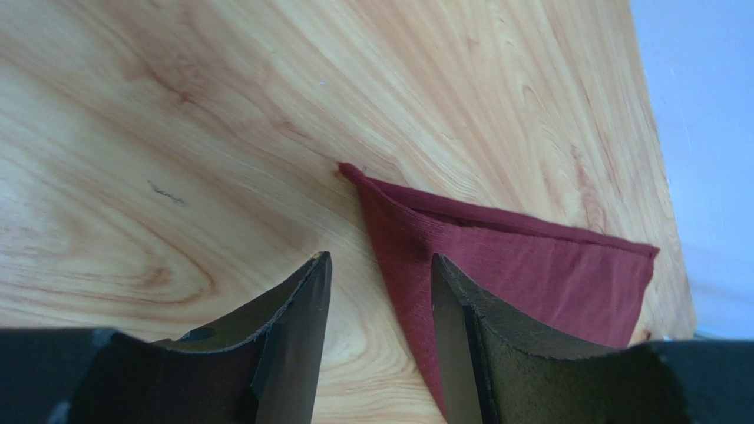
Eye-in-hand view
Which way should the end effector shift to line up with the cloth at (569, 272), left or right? right
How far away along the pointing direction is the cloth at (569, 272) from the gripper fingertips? 8.6 cm
